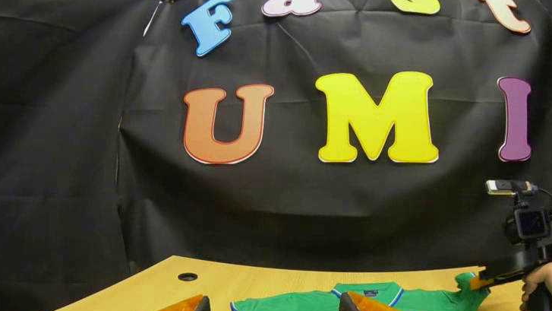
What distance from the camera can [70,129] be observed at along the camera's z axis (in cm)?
63.0

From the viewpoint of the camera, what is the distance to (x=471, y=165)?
524 mm

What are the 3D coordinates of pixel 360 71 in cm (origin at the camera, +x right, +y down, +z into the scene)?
(24.9, -29.0, 66.3)

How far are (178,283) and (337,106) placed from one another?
27.46 inches

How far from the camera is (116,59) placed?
791 millimetres

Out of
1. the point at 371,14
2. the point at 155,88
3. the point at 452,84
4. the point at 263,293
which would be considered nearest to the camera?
the point at 263,293

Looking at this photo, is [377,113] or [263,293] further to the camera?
[377,113]

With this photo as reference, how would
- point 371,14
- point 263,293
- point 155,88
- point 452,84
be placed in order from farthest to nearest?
point 155,88 > point 371,14 > point 452,84 > point 263,293

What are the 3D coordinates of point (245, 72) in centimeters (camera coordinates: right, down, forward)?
(-10.2, -32.6, 79.1)

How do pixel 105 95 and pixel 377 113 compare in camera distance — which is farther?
pixel 105 95

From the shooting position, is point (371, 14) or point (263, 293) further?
point (371, 14)

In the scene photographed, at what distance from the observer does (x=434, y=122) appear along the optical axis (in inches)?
22.44

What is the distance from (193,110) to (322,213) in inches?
22.45

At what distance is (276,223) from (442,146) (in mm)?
546

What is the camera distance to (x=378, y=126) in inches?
24.97

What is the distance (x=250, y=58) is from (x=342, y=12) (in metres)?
0.38

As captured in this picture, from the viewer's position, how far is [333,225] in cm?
64.7

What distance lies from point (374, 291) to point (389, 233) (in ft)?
0.71

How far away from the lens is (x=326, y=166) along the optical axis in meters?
0.68

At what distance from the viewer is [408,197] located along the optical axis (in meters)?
0.59

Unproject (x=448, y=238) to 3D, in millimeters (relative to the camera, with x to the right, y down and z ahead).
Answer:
(512, 256, 547)

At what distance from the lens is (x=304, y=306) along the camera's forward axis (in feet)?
1.31

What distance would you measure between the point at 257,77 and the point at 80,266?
3.229ft
